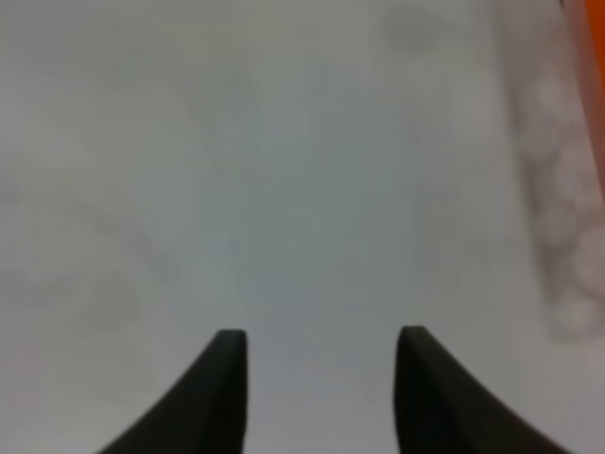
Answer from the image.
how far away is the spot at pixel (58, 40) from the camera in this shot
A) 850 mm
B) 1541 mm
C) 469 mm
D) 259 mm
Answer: D) 259 mm
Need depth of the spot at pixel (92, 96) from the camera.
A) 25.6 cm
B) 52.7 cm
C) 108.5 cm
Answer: A) 25.6 cm
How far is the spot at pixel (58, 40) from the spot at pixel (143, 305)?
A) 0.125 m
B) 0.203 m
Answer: A) 0.125 m
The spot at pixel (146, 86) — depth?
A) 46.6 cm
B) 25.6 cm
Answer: B) 25.6 cm
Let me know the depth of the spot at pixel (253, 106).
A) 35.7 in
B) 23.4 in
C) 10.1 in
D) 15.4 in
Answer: C) 10.1 in
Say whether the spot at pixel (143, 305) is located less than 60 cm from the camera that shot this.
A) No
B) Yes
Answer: B) Yes
